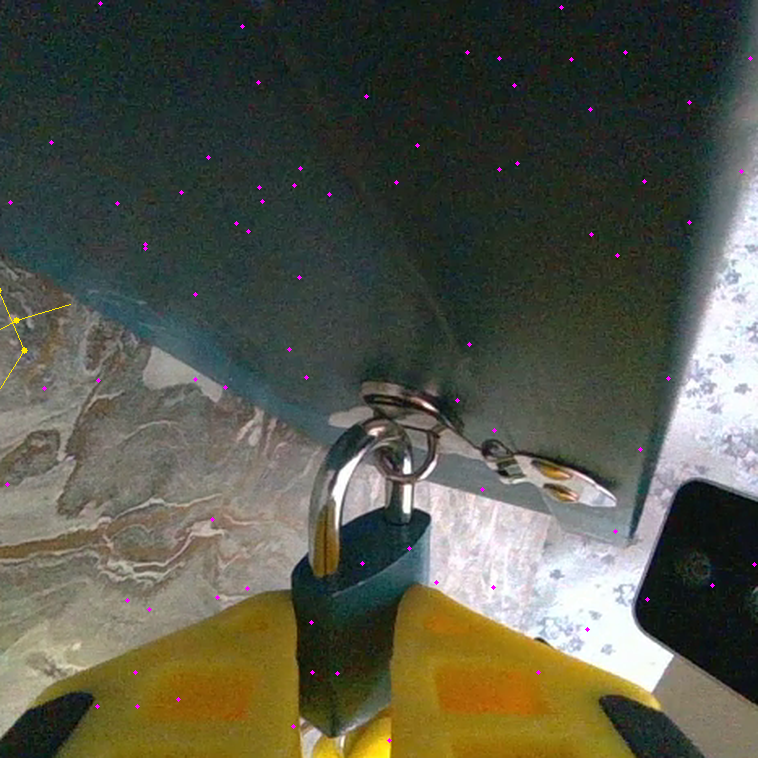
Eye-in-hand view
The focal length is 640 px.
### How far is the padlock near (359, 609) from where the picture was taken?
About 8.7 centimeters from the camera.

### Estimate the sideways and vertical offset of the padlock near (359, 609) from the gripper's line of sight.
0.2 centimeters to the right and 0.7 centimeters up.

